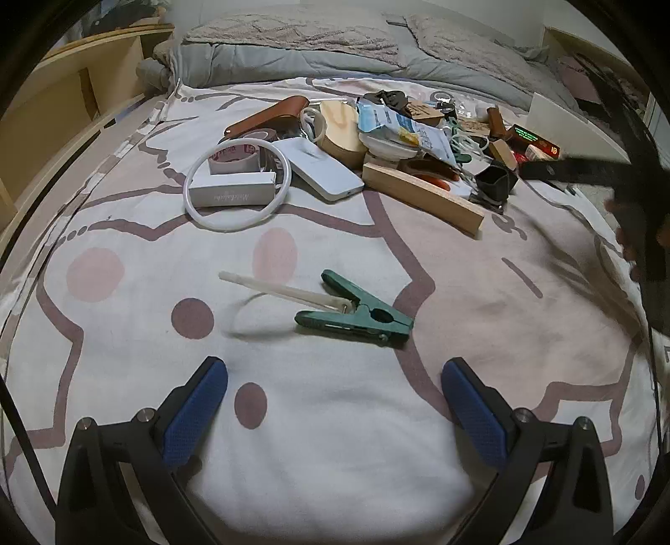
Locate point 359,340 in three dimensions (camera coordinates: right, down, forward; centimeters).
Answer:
(1.2, 2.3, 11.1)

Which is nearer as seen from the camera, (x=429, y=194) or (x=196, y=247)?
(x=196, y=247)

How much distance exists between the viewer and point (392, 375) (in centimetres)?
10.1

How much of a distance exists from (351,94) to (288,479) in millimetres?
490

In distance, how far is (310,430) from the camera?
0.275 feet

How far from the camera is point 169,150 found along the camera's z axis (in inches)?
8.73

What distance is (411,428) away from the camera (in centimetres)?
8.6

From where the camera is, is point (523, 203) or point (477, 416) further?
point (523, 203)

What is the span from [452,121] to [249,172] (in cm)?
29.3

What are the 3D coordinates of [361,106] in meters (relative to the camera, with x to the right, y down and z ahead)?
(0.026, -0.161, 0.187)

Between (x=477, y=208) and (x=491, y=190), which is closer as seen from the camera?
(x=477, y=208)

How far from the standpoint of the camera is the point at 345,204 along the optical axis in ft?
0.566

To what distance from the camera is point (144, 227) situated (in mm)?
147

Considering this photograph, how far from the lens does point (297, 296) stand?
0.411 feet

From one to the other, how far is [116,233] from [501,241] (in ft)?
0.930

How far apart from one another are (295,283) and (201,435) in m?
0.085

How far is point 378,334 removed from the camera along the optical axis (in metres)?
0.111
